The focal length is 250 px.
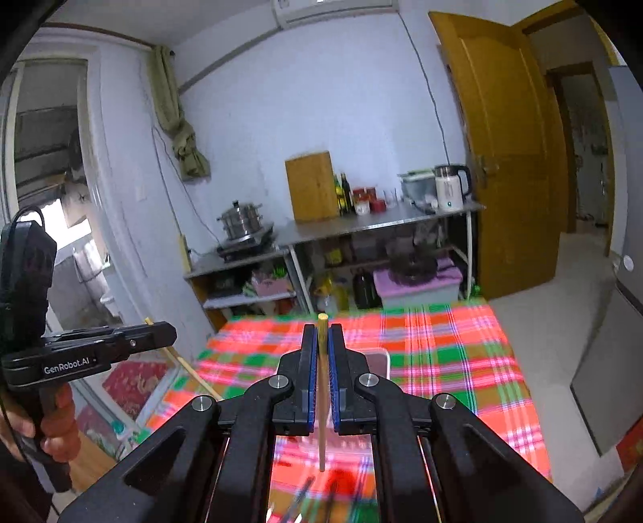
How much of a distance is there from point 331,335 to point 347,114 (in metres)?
1.67

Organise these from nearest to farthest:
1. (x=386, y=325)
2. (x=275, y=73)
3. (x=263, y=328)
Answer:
(x=386, y=325) < (x=263, y=328) < (x=275, y=73)

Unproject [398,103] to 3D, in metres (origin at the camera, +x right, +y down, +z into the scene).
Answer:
(0.521, -1.105, 1.313)

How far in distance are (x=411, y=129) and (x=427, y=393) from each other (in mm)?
1598

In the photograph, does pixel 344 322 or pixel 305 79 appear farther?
pixel 305 79

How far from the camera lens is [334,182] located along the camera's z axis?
5.041ft

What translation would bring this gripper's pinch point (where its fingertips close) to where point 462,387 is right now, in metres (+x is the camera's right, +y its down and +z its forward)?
(0.237, 0.158, 0.199)

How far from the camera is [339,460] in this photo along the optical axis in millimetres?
287

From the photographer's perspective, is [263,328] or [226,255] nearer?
[263,328]

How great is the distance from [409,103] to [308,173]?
2.821 ft

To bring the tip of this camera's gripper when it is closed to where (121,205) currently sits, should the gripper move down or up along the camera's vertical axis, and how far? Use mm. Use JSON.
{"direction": "up", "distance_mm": 387}

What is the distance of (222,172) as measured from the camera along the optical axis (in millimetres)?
1627

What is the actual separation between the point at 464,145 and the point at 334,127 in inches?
36.40

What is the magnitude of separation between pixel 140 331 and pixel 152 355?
2263 millimetres

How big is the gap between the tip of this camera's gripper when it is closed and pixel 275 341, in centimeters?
51.0

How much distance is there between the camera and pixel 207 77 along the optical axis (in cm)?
129.8

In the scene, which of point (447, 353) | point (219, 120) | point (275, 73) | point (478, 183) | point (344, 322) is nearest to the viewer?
point (447, 353)

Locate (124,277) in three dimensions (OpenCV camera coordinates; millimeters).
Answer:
(-1164, 43, 1136)

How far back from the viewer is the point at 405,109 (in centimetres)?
132.3

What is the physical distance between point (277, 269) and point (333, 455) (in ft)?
3.96

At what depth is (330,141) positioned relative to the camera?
1486mm

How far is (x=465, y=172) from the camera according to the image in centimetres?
106.8

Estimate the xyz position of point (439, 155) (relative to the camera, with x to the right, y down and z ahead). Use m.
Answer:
(0.821, -0.783, 1.425)

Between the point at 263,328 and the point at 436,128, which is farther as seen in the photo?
the point at 436,128

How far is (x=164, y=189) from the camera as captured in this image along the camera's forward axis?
129.4 cm

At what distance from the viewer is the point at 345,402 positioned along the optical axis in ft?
0.23

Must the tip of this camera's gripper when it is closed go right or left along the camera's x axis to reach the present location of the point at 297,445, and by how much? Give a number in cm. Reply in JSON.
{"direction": "left", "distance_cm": 3.7}
